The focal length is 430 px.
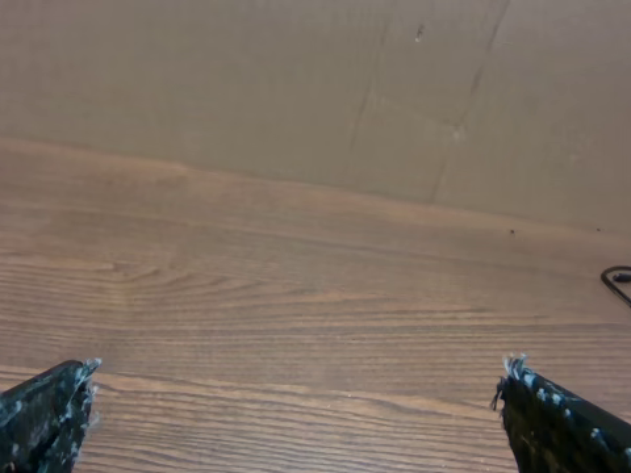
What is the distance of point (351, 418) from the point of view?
11.55 inches

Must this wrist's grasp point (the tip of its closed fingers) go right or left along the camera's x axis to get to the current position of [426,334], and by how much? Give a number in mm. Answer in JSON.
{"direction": "right", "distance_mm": 104}

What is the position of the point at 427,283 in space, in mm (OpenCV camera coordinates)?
(121, 51, 466)

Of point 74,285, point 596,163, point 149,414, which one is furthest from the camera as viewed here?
point 596,163

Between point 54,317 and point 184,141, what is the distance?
336mm

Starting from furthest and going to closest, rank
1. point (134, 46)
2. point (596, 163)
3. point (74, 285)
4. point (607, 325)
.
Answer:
point (596, 163), point (134, 46), point (607, 325), point (74, 285)

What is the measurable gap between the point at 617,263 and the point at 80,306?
682mm

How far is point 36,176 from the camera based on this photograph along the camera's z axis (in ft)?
1.587

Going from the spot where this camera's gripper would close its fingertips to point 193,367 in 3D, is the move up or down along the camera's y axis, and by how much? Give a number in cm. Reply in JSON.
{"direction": "down", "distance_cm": 5.9}

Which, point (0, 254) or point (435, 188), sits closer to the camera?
point (0, 254)

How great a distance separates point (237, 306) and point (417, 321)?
0.169 metres

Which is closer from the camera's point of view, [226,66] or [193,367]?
[193,367]

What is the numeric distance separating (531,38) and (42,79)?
637 millimetres

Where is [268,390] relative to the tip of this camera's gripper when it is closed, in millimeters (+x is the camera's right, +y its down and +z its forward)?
(-29, 74, 203)

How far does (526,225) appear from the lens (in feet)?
2.219

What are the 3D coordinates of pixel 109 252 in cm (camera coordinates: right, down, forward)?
(-19.1, 1.5, 39.0)

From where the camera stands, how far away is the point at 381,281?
17.70 inches

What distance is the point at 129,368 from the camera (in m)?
0.288

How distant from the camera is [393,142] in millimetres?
619

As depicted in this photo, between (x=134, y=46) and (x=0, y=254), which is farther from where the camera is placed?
(x=134, y=46)

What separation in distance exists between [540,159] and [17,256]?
26.87 inches

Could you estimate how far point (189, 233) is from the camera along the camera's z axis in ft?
1.472

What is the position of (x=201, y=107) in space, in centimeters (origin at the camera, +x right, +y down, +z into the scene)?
(-15.3, -17.3, 56.7)

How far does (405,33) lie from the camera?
1.801ft

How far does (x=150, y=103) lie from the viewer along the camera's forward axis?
55.7 centimetres

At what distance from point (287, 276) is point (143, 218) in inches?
6.75

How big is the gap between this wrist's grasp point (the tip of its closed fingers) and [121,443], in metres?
0.203
